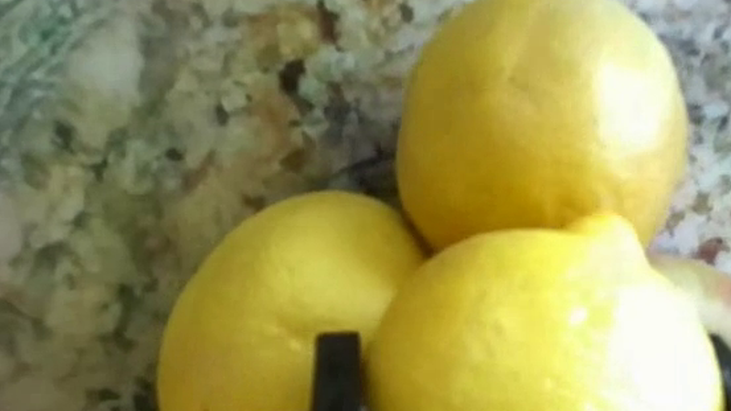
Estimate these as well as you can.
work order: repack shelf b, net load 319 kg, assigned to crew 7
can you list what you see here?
there are three lemons on a speckled stone surface, plus some black gripper parts at the bottom and right edges.

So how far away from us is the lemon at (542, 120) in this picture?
~17.1 centimetres

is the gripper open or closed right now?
it looks open, with its black tips spread apart.

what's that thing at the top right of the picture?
a lemon

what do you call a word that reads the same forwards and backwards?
a palindrome

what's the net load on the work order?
the net load is 319 kg.

